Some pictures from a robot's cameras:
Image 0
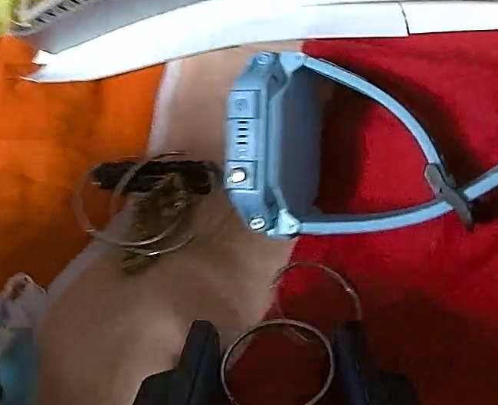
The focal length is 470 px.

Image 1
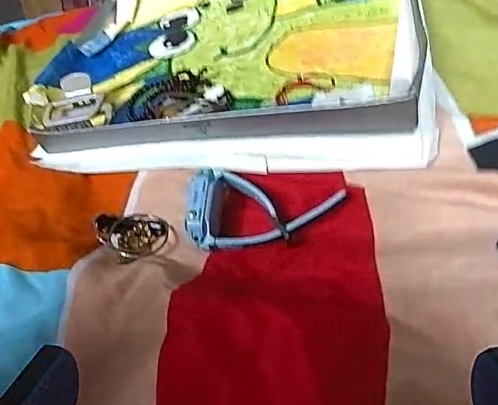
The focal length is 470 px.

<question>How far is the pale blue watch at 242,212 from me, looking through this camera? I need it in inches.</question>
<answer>13.5 inches</answer>
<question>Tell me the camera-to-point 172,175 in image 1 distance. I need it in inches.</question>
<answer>15.0 inches</answer>
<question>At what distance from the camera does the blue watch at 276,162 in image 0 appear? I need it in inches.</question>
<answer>5.3 inches</answer>
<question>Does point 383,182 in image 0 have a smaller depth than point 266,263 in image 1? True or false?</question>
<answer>true</answer>
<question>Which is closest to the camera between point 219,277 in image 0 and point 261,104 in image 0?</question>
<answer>point 261,104 in image 0</answer>
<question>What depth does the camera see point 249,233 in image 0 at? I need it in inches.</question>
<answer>6.4 inches</answer>
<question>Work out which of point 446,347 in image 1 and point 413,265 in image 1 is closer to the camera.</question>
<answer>point 446,347 in image 1</answer>
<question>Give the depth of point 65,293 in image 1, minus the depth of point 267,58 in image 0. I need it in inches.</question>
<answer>5.8 inches</answer>
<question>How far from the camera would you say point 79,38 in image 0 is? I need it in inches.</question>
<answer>9.6 inches</answer>
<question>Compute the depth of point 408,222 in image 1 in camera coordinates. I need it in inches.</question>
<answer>11.5 inches</answer>
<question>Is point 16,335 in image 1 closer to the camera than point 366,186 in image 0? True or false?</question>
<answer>false</answer>
